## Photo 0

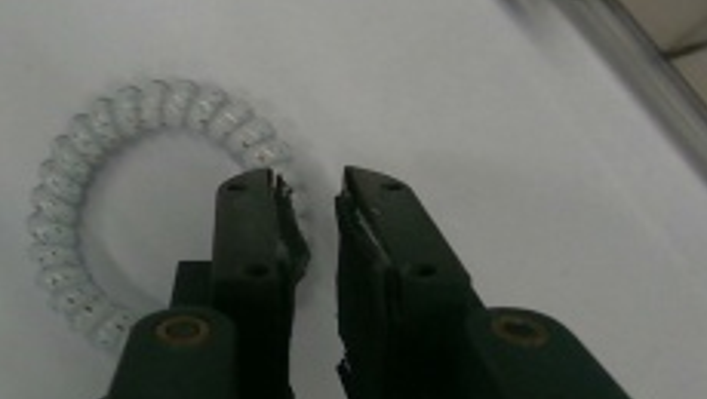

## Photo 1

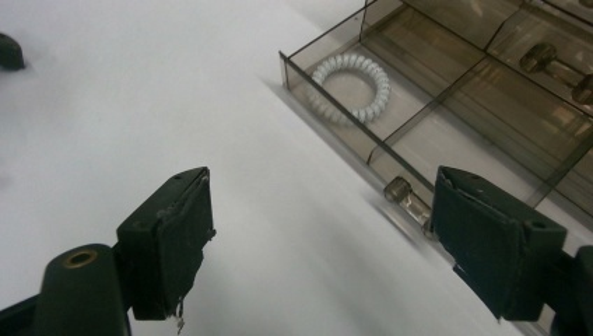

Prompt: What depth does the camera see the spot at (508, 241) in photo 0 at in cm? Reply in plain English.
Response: Looking through the camera, the spot at (508, 241) in photo 0 is about 13.0 cm away.

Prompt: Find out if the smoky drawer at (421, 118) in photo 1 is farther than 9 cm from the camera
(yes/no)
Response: yes

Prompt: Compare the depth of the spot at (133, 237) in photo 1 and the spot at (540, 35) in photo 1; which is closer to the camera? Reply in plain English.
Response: Checking the spot at (133, 237) in photo 1 against the spot at (540, 35) in photo 1, the one with less depth is the spot at (133, 237) in photo 1.

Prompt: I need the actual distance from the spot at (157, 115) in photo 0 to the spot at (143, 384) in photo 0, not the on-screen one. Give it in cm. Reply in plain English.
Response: Measured in 3D, the distance from the spot at (157, 115) in photo 0 to the spot at (143, 384) in photo 0 is 7.4 cm.

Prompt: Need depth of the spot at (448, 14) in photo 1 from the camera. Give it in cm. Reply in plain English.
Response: Along the camera's viewing axis, the spot at (448, 14) in photo 1 is 16.9 cm out.

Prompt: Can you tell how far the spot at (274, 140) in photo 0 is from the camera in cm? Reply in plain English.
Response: The camera's distance to the spot at (274, 140) in photo 0 comes out to 12.6 cm.

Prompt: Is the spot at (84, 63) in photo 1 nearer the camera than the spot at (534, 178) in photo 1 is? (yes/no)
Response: no

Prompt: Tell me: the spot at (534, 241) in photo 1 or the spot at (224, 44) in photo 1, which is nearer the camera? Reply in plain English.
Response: Depth-wise, of the spot at (534, 241) in photo 1 and the spot at (224, 44) in photo 1, the nearer is the spot at (534, 241) in photo 1.

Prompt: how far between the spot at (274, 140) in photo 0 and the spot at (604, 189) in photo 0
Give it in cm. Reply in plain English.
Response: Taking depth into account, the spot at (274, 140) in photo 0 and the spot at (604, 189) in photo 0 are 6.1 cm apart.

